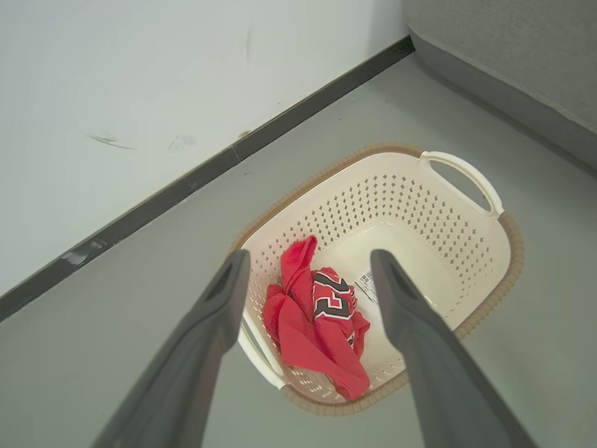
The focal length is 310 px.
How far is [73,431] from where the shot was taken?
45.0 cm

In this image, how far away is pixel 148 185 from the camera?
57.2 cm

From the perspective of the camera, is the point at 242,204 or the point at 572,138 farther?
the point at 242,204

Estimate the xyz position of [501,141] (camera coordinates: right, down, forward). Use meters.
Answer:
(0.382, -0.155, 0.542)

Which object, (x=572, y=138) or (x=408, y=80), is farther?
(x=408, y=80)

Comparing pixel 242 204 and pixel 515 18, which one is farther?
pixel 242 204

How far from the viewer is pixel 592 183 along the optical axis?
1.542 ft

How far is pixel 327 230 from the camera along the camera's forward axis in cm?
46.9

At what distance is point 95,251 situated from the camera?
59.6cm

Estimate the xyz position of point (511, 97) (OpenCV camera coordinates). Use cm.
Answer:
(33.3, -19.8, 44.4)

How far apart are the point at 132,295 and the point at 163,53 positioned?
1.289 feet

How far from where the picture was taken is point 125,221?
59.2 cm

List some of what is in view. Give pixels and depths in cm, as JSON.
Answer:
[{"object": "jersey", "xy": [317, 311], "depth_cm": 35.9}, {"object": "basket", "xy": [504, 249], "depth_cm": 30.7}]

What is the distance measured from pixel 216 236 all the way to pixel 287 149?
23.0cm

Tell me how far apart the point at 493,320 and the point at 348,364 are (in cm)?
24.9

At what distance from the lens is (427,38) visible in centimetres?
51.3

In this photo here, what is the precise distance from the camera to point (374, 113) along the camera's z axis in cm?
64.1

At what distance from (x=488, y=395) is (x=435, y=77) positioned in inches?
29.60
